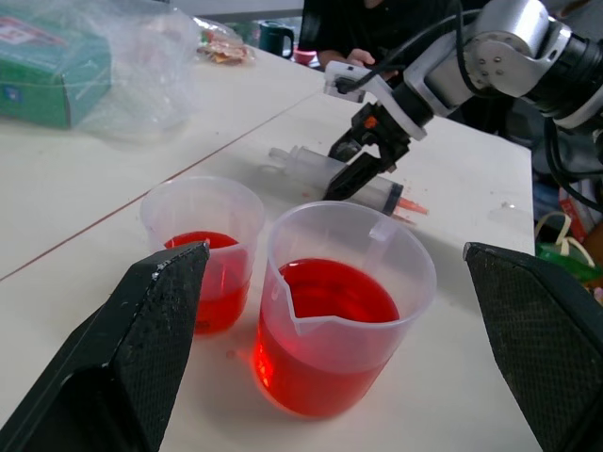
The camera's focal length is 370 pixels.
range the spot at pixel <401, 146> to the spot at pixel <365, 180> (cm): 4.7
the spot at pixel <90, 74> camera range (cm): 42.1
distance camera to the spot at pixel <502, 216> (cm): 46.7
